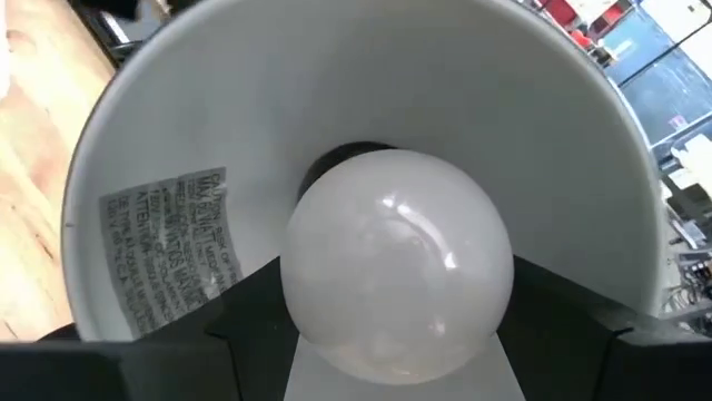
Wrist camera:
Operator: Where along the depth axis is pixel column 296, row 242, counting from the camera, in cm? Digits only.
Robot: 8.1
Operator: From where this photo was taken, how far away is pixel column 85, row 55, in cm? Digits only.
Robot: 45.7
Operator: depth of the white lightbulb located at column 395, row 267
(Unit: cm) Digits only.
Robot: 7.4
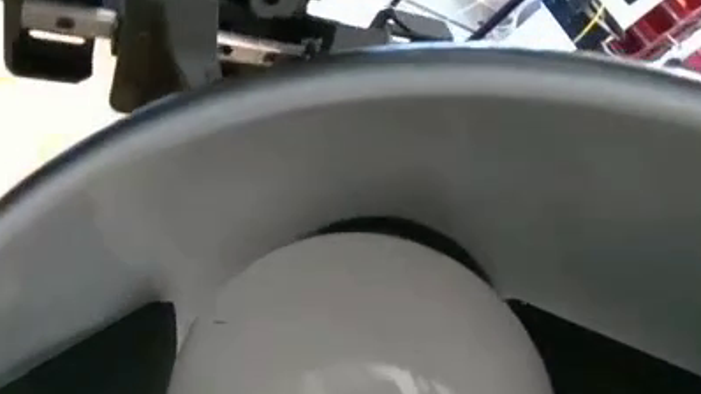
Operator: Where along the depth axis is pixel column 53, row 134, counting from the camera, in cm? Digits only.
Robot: 48.0
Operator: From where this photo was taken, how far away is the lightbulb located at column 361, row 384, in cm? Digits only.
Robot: 7.2
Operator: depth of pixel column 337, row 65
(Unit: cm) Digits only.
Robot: 6.8
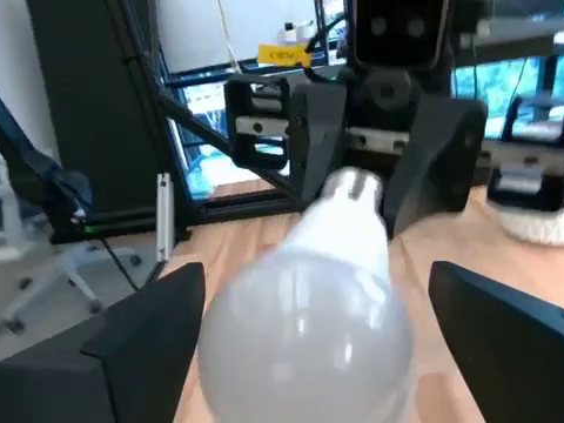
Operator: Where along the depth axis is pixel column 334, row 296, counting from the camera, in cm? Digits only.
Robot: 8.7
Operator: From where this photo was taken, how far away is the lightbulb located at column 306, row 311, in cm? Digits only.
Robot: 8.4
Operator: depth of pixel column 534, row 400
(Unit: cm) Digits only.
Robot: 6.8
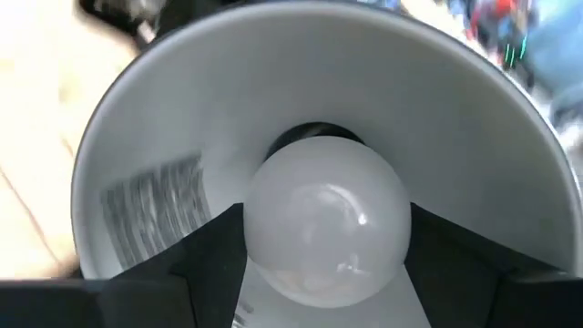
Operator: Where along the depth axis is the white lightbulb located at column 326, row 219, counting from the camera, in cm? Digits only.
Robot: 8.3
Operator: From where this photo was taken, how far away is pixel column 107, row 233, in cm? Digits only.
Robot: 9.7
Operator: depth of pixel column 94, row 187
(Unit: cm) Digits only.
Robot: 9.0
